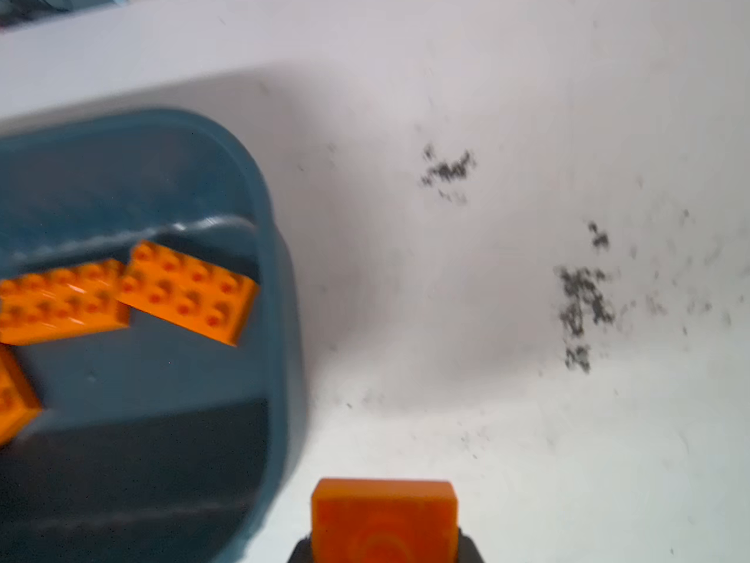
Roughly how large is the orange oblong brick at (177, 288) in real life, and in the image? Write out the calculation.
Real size ≈ 6.7 cm
Edges: (127, 269), (248, 315)
Size in the image = √((248 − 127)² + (315 − 269)²) = 129 px
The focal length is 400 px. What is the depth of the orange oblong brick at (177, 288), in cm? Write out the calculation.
Depth = focal length × real size / size in the image = 400 × 6.7 / 129 = 20.8 cm
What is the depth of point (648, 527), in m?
0.171
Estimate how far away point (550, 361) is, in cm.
18.6
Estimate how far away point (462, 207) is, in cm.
20.1
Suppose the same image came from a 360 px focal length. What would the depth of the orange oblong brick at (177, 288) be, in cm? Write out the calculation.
Depth = focal length × real size / size in the image = 360 × 6.7 / 129 = 18.7 cm
